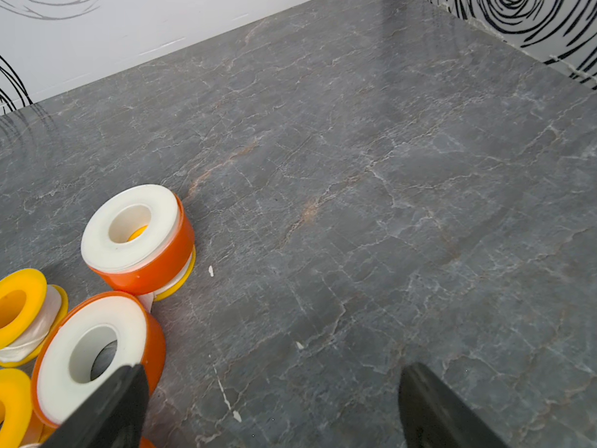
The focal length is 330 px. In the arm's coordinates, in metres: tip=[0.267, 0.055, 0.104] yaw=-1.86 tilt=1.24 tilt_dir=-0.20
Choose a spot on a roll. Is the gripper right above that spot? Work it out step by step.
Roll: at (110, 317)
Going straight down, the gripper lands at: (324, 443)
Error right in the picture ≈ -0.127 m
Error up in the picture ≈ 0.061 m
Picture right, in the arm's axes = (cos(yaw), sin(yaw)) = (cos(-1.86), sin(-1.86)) = (-0.285, -0.958)
Picture up, in the arm's axes = (-sin(yaw), cos(yaw)) = (0.958, -0.285)
Move = error right × picture right + error up × picture up = -0.127 × (-0.285, -0.958) + 0.061 × (0.958, -0.285) = (0.095, 0.104) m
Target = tip + move = (0.267, 0.055) + (0.095, 0.104) = (0.362, 0.159) m
Distance to move = √(0.095² + 0.104²) = 0.141 m
Lined up (within 0.02 m)? 0.141 ≥ 0.02, so no
